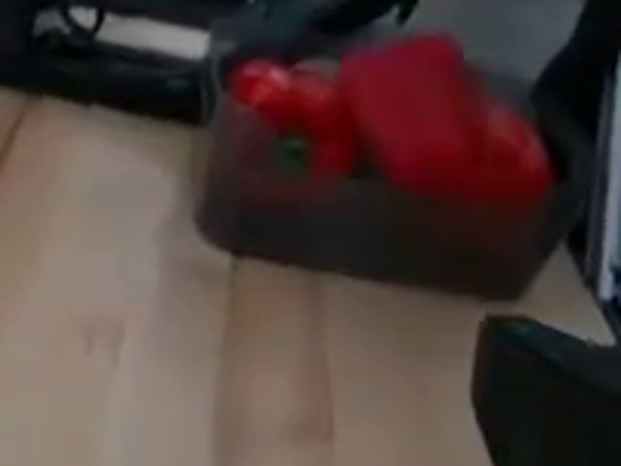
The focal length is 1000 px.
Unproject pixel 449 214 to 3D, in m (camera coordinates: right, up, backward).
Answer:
(0.065, 0.010, -0.527)

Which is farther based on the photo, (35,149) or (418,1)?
(418,1)

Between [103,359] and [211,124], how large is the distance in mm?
152

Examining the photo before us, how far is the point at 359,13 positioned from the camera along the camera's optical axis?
24.57 inches

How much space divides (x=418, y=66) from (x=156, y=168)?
0.16 metres

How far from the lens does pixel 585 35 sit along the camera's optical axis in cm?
62.5

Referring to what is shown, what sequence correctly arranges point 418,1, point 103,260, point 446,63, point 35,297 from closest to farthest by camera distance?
point 35,297 → point 103,260 → point 446,63 → point 418,1

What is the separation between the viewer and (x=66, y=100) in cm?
63.6

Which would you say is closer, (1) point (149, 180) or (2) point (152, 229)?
(2) point (152, 229)

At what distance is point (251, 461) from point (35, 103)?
1.046 ft

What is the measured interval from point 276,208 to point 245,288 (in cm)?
4.3

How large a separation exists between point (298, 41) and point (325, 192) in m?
0.15

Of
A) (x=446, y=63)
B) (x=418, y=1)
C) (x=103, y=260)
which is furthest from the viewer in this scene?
(x=418, y=1)

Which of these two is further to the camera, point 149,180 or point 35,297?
point 149,180

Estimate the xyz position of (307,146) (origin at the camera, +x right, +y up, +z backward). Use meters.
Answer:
(-0.003, 0.042, -0.498)

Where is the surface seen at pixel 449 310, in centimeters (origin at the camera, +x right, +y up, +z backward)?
(6.6, -3.8, -54.0)

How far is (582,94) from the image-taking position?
2.060 ft

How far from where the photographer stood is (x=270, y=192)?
0.51 meters

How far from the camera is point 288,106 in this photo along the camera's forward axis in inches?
19.41

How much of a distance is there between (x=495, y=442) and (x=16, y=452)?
28.6 centimetres

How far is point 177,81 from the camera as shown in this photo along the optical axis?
0.65 meters

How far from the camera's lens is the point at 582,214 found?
61.9 centimetres

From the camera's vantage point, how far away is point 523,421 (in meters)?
0.11
